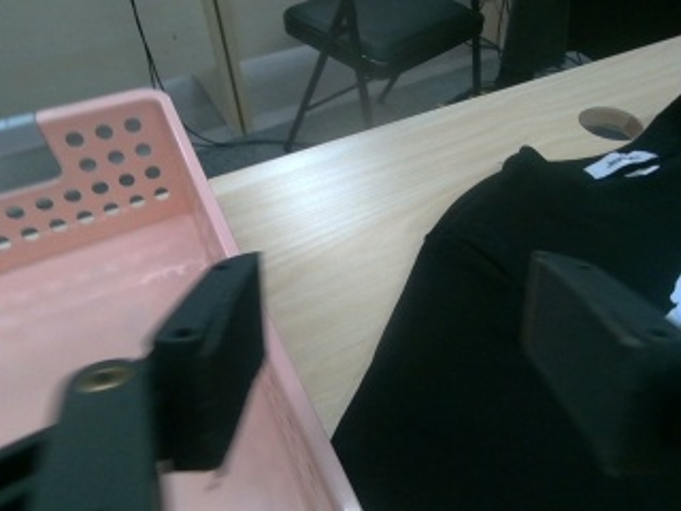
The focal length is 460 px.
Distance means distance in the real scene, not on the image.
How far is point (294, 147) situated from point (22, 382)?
1232mm

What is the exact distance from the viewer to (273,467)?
193mm

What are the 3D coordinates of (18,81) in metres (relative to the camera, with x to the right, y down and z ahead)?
(-0.779, -0.419, 1.127)

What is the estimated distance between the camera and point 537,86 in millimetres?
406

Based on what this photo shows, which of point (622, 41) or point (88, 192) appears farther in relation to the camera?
point (622, 41)

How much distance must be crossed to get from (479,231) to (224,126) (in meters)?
1.407

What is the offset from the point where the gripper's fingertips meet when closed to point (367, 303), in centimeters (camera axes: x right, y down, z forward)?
(0.2, 1.9, 14.0)

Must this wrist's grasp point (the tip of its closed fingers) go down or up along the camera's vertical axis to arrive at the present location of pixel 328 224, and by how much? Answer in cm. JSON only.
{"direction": "up", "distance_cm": 2.7}

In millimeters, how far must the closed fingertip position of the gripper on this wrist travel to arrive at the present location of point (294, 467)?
117

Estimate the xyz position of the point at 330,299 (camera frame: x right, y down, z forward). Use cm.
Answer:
(-0.5, 2.4, 25.6)

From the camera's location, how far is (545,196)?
289 millimetres

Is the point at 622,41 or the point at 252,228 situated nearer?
the point at 252,228

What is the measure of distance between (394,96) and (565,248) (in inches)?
57.21

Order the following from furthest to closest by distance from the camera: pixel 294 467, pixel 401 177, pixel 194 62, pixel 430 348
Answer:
pixel 194 62
pixel 401 177
pixel 430 348
pixel 294 467

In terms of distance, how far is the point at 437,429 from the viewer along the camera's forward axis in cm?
19.9

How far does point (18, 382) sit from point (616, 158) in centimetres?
37.7

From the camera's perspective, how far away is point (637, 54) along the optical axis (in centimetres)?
44.1

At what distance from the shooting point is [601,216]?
28.4 centimetres

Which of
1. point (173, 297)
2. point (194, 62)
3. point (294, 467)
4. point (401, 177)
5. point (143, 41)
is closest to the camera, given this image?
point (294, 467)

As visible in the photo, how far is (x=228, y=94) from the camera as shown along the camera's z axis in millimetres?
1413

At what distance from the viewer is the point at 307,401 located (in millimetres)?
128

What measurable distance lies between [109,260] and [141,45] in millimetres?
1158

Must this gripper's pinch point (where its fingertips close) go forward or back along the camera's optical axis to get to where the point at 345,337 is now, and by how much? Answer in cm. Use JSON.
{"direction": "forward", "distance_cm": 12.5}

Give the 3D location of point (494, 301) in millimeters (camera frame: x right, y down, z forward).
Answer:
(79, 23, 234)

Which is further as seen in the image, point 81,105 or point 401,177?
point 401,177

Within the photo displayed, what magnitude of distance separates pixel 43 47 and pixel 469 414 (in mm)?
1315

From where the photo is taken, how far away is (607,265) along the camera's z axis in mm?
259
